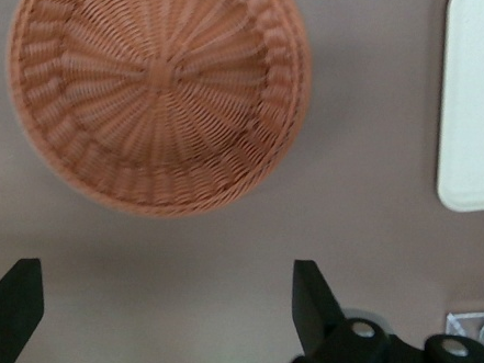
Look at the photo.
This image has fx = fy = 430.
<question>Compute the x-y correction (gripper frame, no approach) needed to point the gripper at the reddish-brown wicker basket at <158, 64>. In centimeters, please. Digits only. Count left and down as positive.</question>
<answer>(3.2, -7.3)</answer>
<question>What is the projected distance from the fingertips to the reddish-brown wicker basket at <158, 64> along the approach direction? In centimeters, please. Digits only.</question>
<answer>29.7</answer>
